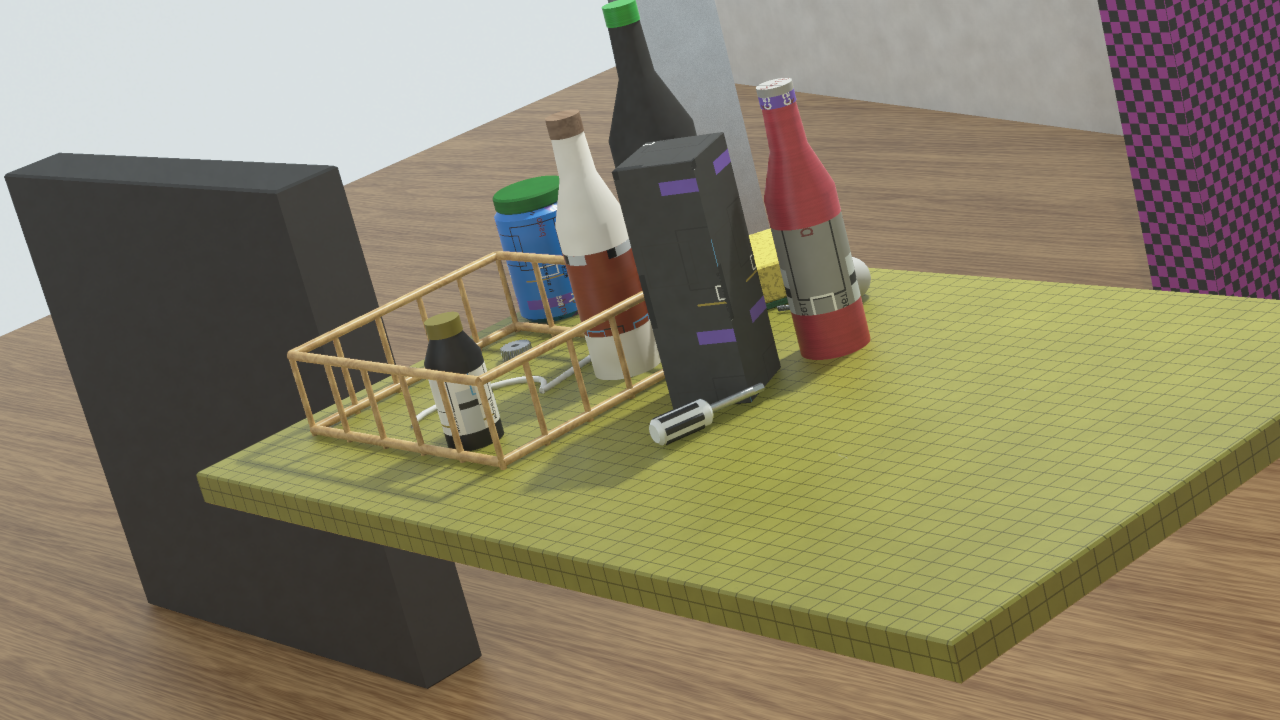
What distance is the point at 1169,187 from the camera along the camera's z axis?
4.366 metres

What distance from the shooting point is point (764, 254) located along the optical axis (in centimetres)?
230.0

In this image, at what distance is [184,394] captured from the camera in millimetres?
4221

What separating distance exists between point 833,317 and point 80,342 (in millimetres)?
2588

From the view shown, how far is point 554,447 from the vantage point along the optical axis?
2.081 m

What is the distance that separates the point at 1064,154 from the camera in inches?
233.32

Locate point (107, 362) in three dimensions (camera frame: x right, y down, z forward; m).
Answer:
(-0.914, 0.004, 4.387)

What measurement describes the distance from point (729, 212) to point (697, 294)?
0.239 ft

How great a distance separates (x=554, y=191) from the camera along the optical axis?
93.52 inches

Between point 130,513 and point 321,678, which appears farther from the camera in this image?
point 130,513

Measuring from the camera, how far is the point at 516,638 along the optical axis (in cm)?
411.1

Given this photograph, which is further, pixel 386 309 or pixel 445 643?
pixel 445 643

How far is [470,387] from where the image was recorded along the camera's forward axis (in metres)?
2.108

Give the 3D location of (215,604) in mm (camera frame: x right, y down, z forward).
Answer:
(-739, 426, 4449)

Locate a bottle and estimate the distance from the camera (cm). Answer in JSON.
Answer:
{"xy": [462, 398], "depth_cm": 210.8}

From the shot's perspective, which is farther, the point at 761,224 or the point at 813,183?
the point at 761,224

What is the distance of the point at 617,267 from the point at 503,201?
0.241 m

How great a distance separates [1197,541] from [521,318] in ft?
5.605
